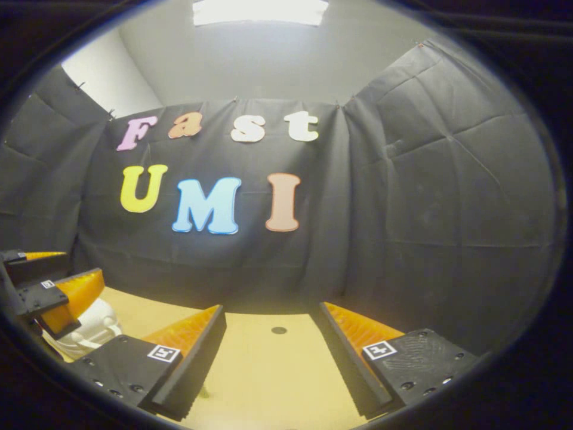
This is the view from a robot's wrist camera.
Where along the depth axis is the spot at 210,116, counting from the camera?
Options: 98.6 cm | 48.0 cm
98.6 cm
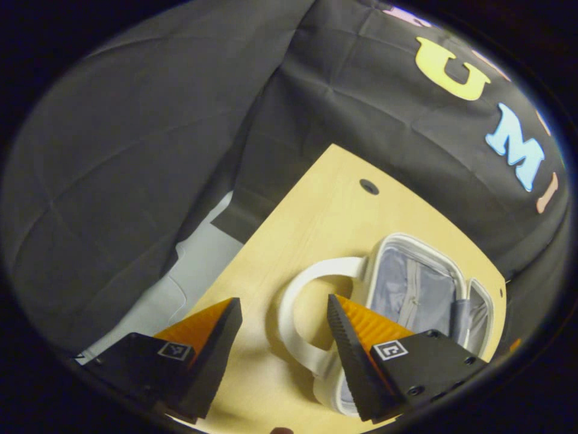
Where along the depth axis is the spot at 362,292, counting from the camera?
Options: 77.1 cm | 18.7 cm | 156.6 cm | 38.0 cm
18.7 cm
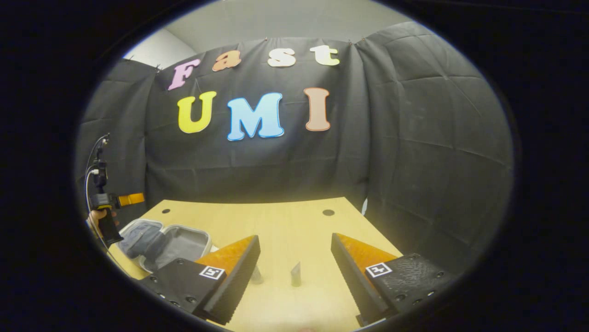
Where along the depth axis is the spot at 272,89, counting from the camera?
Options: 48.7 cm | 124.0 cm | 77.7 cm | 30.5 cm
77.7 cm
